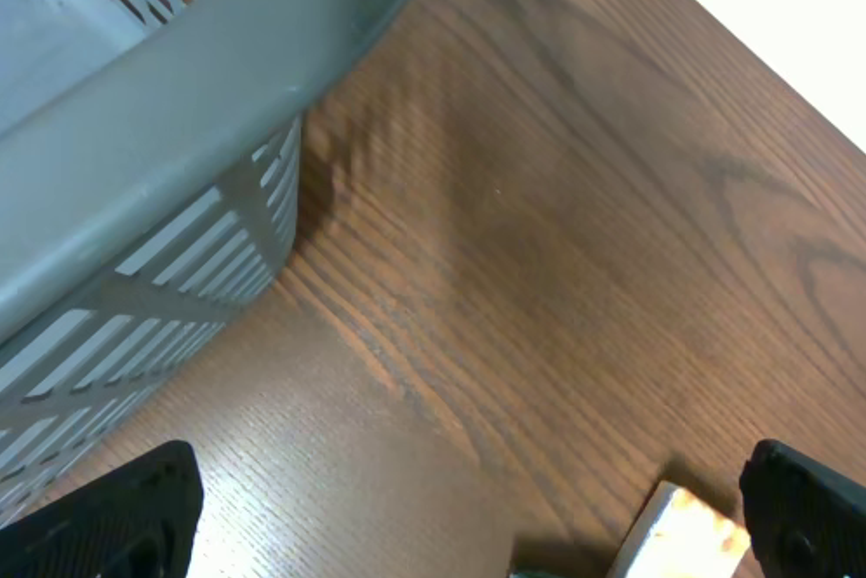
Prompt: Robot, how far forward along the tool axis is the grey basket near (x=101, y=171) from your fingertips?
Response: 0.6 cm

Prompt: Does the grey basket near (x=101, y=171) sit on the left-hand side of the gripper in this picture? (yes/no)
Response: yes

Prompt: From the wrist camera's point of view, how high or low is the grey basket near (x=101, y=171) relative to the gripper's aim?
Response: up 5.1 cm

